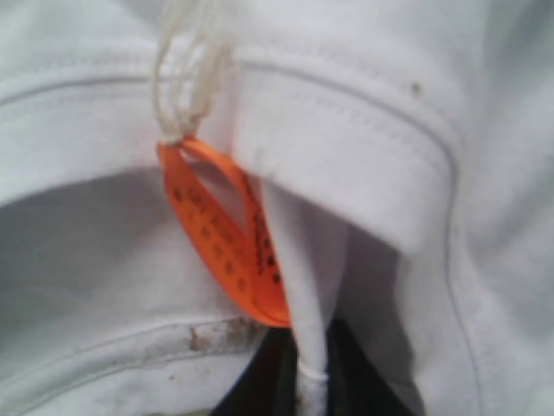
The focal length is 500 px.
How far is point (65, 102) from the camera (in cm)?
10.8
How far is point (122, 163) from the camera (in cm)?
11.2
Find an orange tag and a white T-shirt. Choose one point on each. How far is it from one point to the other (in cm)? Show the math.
Orange tag: pixel (241, 258), depth ≈ 10.8 cm
White T-shirt: pixel (509, 97), depth ≈ 11.4 cm
Offset across the image ≈ 7.0 cm
Depth offset = 11.4 - 10.8 = 0.6 cm
Straight-line distance = √(offset across the image² + depth offset²) = √(7.0² + 0.6²) = 7.0 cm
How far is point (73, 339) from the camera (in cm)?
12.7
